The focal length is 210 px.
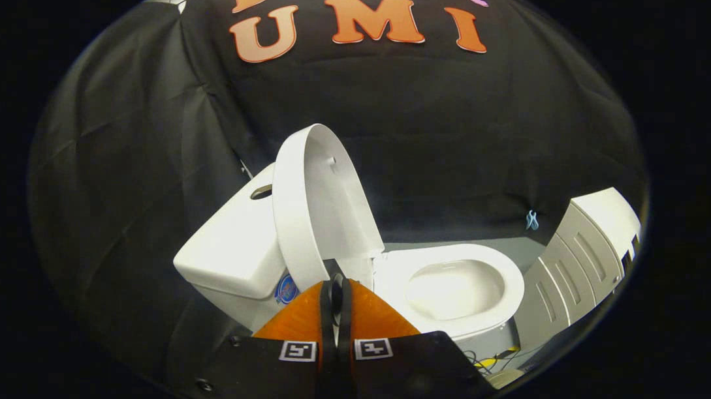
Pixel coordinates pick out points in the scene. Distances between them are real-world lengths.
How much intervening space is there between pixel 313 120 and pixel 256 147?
1.153ft

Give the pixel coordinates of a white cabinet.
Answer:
(585,252)

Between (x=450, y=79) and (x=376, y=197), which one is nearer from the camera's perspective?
(x=450, y=79)

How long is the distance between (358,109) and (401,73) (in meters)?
0.260

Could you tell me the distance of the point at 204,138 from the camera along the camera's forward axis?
751 millimetres

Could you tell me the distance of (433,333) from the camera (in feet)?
0.232

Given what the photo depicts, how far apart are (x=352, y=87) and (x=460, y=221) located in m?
1.014

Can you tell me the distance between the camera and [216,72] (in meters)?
0.682

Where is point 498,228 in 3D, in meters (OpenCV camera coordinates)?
(0.946, 0.216, 1.168)

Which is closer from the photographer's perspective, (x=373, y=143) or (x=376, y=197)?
(x=373, y=143)

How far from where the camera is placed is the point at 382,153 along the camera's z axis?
95.0cm

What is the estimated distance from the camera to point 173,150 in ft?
2.031

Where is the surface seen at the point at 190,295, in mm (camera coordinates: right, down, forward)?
(-753, 524, 671)

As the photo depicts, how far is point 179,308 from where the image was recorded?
583 millimetres

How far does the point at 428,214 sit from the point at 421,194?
16.6cm

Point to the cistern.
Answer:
(233,258)

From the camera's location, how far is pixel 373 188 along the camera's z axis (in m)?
1.080

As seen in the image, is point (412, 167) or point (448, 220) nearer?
point (412, 167)

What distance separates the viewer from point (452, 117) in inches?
31.42
